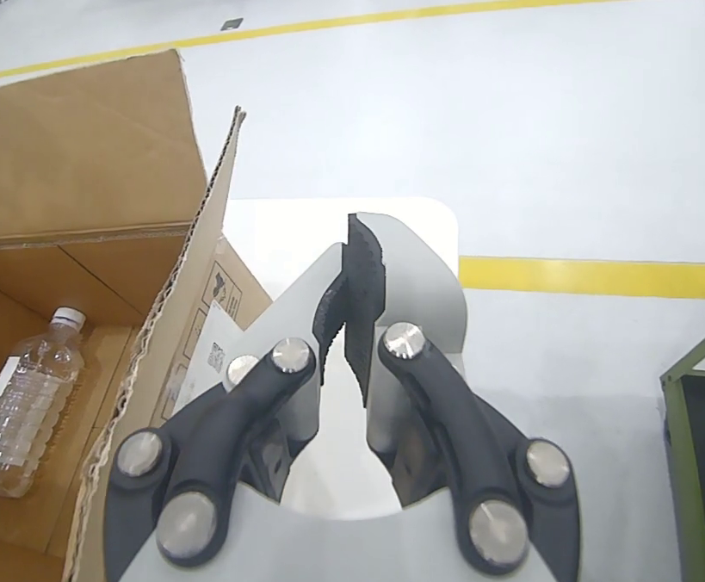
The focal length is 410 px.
Prompt: Measure how far the spot at [671, 554] and the spot at [3, 181] are from each other. (in millimeters)
Response: 1124

Prompt: Give the depth of the spot at [702, 569] relative to the camera. (in millimeters)
Response: 631

Prompt: What depth does the camera see the spot at [293, 395] at (millimeters)?
Response: 84

